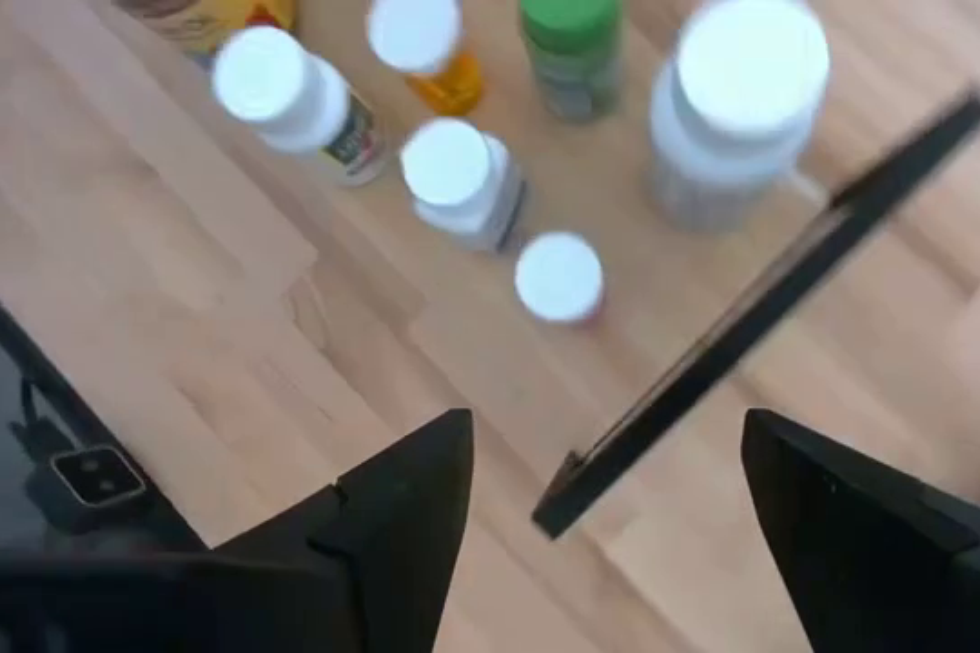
Toward the white bottle at pixel [739, 87]: must the orange bottle at pixel [445, 89] shift left or right in the frame?
1: left 2: right
=> 2: right
right or left: which way should the large white cap at pixel [752, 48] be moved, in this photo, to come into line with the gripper?
1: right 2: left
=> 2: left
Moving the orange bottle at pixel [445, 89] so it sits at the white bottle at pixel [739, 87]: farther from the camera, or closer to the camera?
1: farther 2: closer
=> 2: closer
Would the gripper fingertips undershoot the large white cap at pixel [752, 48] given a forward move of 8 cm?
1: No 2: Yes
=> 2: Yes
